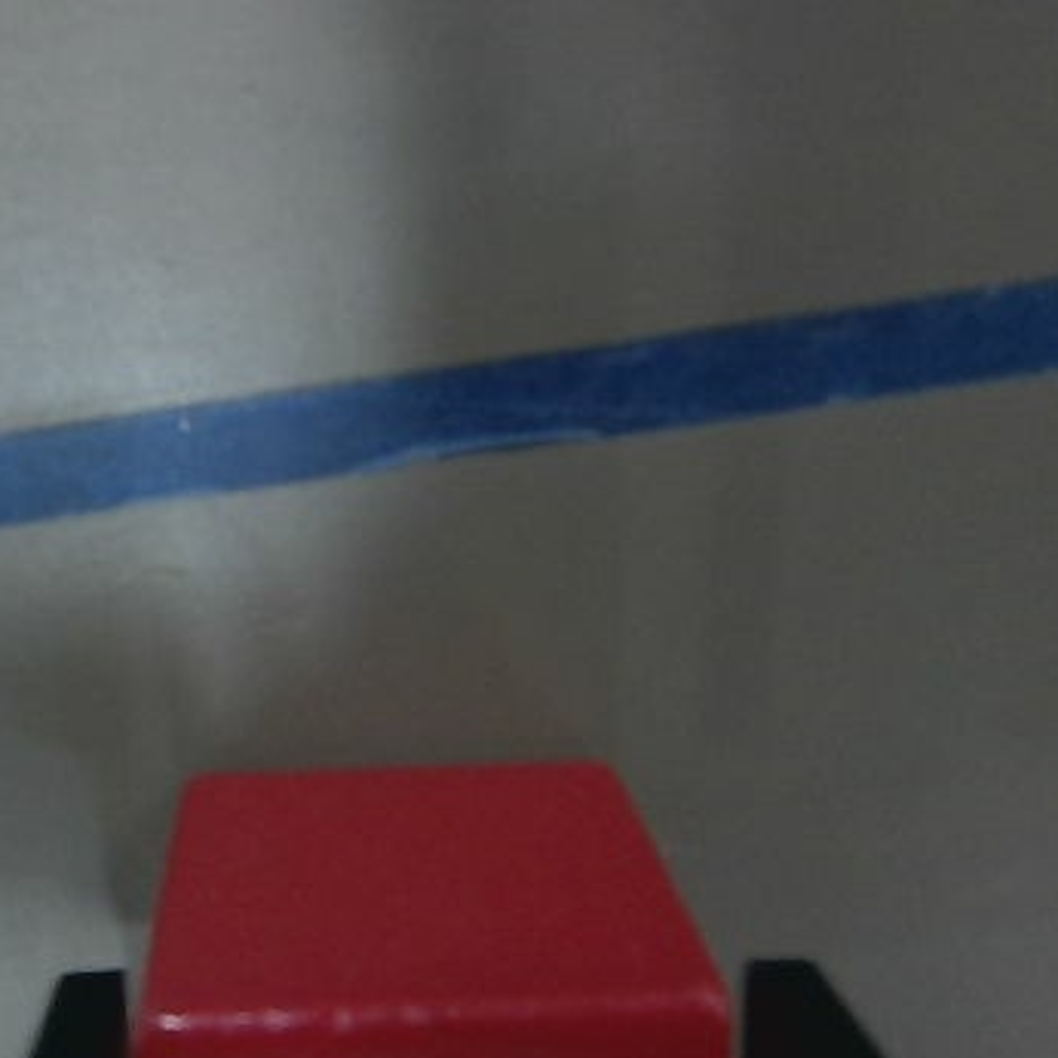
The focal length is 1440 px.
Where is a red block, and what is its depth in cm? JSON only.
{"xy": [430, 1028], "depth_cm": 11.8}
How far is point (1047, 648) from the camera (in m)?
0.168
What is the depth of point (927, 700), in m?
0.170
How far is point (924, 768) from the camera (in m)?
0.172
